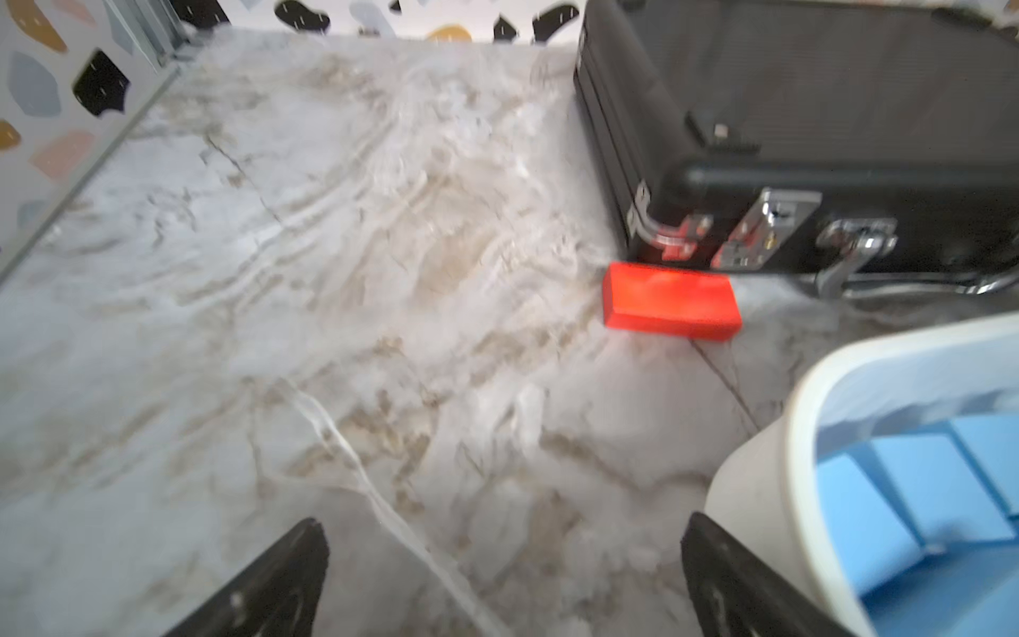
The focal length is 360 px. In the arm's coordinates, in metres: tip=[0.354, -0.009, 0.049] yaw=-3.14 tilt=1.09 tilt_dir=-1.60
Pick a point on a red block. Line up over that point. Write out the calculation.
Red block: pixel (653, 299)
Spot straight below the gripper: (497, 547)
Error right in the picture ≈ 0.071 m
Error up in the picture ≈ 0.094 m
Picture right, in the arm's axes = (cos(yaw), sin(yaw)) = (cos(-3.14), sin(-3.14)) = (-1.000, -0.002)
Picture up, in the arm's axes = (-sin(yaw), cos(yaw)) = (0.002, -1.000)
Move = error right × picture right + error up × picture up = 0.071 × (-1.000, -0.002) + 0.094 × (0.002, -1.000) = (-0.071, -0.094) m
Goal = tip + move = (0.354, -0.009) + (-0.071, -0.094) = (0.283, -0.103) m
Distance to move = √((-0.071)² + (-0.094)²) = 0.118 m
Lined up to begin with (within 0.02 m)? 0.118 ≥ 0.02, so no
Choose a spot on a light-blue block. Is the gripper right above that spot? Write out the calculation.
Light-blue block: pixel (875, 545)
Spot straight below the gripper: (497, 547)
Error right in the picture ≈ 0.111 m
Error up in the picture ≈ -0.002 m
Picture right, in the arm's axes = (cos(yaw), sin(yaw)) = (cos(-3.14), sin(-3.14)) = (-1.000, -0.002)
Picture up, in the arm's axes = (-sin(yaw), cos(yaw)) = (0.002, -1.000)
Move = error right × picture right + error up × picture up = 0.111 × (-1.000, -0.002) + (-0.002) × (0.002, -1.000) = (-0.111, 0.002) m
Goal = tip + move = (0.354, -0.009) + (-0.111, 0.002) = (0.243, -0.007) m
Distance to move = √((-0.111)² + 0.002²) = 0.111 m
Lined up (within 0.02 m)? 0.111 ≥ 0.02, so no
